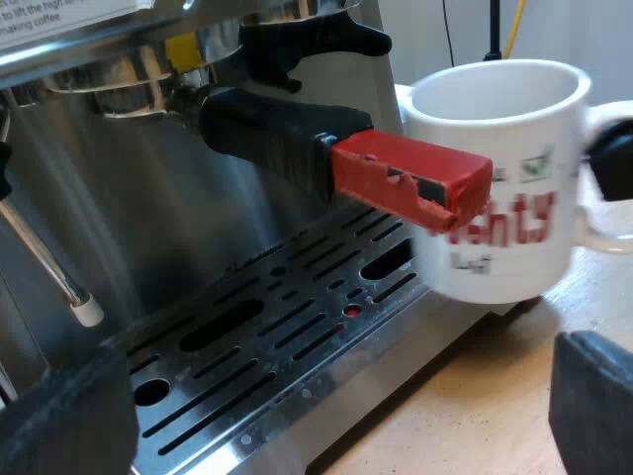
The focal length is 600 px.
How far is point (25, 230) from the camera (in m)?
0.290
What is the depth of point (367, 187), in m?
0.176
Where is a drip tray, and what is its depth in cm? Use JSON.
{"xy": [268, 345], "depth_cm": 32.4}
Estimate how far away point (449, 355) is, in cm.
37.7
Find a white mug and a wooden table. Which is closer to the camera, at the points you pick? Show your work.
White mug: at (539, 262), depth ≈ 30.7 cm
Wooden table: at (476, 405), depth ≈ 33.9 cm
Depths: 30.7 < 33.9
Answer: white mug
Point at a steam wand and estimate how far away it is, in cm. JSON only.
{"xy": [48, 267], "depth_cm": 30.5}
